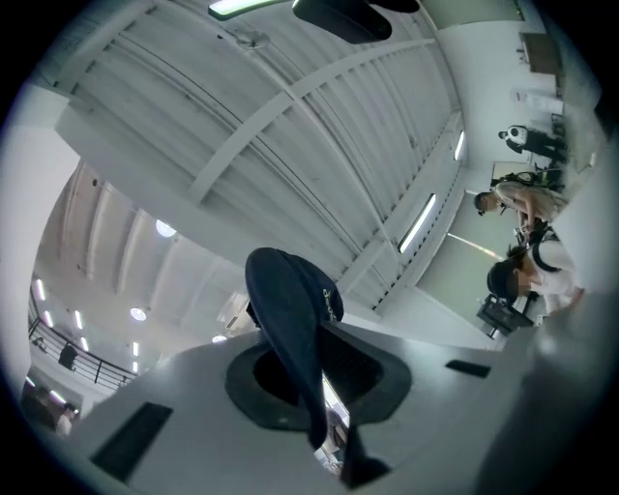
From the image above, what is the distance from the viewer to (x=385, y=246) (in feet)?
6.466

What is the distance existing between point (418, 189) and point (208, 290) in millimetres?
6208

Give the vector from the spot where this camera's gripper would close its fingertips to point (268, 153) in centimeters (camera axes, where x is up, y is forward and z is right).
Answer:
(82.8, 91.3, -35.7)

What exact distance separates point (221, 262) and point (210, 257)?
36.5cm

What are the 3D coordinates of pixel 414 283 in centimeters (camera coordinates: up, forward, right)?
(-85.0, 312.6, 253.1)

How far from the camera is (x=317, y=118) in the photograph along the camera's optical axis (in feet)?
3.350

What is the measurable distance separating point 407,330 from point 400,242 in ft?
7.539

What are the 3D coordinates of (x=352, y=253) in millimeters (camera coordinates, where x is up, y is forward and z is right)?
(-62, 2034, 580)

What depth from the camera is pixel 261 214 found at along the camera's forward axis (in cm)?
123.1

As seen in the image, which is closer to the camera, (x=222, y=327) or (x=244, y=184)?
(x=244, y=184)

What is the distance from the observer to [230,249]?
98.6 cm

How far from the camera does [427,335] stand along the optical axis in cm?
242.2

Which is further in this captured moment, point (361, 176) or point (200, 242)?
point (361, 176)

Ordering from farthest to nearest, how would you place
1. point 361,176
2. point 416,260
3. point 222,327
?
point 222,327 → point 416,260 → point 361,176

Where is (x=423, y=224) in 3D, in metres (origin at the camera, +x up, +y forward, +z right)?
(0.572, 2.875, 2.571)

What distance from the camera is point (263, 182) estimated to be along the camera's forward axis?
111.9 cm

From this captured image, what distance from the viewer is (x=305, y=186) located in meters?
1.290

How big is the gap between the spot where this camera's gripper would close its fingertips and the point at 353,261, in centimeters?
208.5

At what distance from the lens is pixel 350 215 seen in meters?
1.697

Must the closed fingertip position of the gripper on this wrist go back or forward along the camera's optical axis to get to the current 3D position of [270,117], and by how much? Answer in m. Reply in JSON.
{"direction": "forward", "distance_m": 0.682}

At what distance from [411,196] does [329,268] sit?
1744mm

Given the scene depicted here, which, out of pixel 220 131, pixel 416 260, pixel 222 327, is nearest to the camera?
pixel 220 131

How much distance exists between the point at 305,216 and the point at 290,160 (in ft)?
1.788

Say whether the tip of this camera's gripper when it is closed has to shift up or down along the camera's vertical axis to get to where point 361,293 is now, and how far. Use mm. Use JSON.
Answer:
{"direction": "down", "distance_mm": 792}

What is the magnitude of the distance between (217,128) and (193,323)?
20.576 ft

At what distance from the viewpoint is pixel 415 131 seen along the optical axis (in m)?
1.611

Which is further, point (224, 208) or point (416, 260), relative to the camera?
point (416, 260)
